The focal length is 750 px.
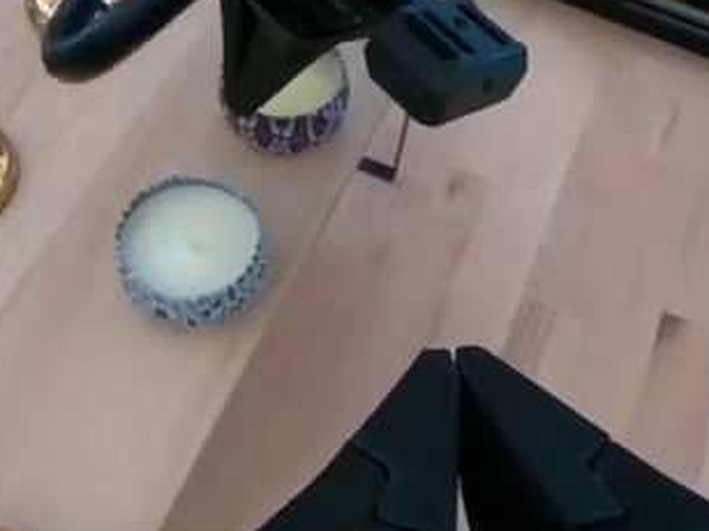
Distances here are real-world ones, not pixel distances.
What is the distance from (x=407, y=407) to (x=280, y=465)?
1.254 feet

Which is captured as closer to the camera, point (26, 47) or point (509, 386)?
point (509, 386)

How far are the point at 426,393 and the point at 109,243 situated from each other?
27.9 cm

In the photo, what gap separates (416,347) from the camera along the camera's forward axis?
49.1 cm

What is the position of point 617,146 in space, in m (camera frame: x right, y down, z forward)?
(0.208, -0.094, 0.581)

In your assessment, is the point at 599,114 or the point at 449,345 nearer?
the point at 449,345

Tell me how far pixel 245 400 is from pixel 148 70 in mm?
204

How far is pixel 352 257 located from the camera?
20.36 inches

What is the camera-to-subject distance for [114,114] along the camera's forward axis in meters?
0.371

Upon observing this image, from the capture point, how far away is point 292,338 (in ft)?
1.596

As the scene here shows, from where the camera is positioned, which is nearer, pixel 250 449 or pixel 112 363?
pixel 112 363

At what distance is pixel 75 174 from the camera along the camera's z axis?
35.4 centimetres

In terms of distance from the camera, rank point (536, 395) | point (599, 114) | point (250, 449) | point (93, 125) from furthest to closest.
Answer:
point (599, 114) > point (250, 449) > point (93, 125) > point (536, 395)

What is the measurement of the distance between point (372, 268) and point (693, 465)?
0.243 meters

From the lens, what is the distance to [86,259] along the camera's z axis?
33.5cm

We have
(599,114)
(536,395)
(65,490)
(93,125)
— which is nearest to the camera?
(536,395)

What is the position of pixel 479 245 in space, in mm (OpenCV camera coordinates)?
(89, -14, 530)

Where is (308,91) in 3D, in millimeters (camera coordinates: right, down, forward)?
(-21, -81, 345)

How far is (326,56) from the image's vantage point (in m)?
0.345

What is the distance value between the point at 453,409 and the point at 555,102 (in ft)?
1.821

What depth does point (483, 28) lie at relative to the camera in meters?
0.249

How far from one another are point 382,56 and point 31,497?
0.687 ft

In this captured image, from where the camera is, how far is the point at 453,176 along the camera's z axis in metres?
0.555
